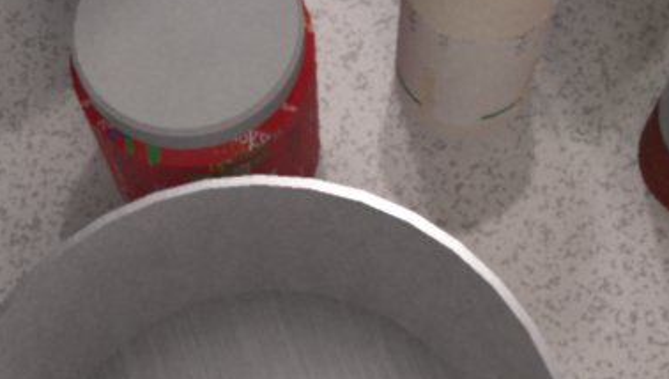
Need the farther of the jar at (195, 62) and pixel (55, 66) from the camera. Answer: Pixel (55, 66).
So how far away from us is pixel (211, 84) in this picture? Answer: 44.8 centimetres.
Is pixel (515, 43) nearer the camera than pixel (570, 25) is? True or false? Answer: True.
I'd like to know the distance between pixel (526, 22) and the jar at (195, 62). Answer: 11.7 centimetres.
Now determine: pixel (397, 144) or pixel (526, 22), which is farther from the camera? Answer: Pixel (397, 144).
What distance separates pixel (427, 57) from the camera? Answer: 50.4 centimetres.
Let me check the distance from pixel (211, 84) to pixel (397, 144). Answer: 13.2 centimetres.
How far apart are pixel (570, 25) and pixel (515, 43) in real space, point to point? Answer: 10.3 centimetres.
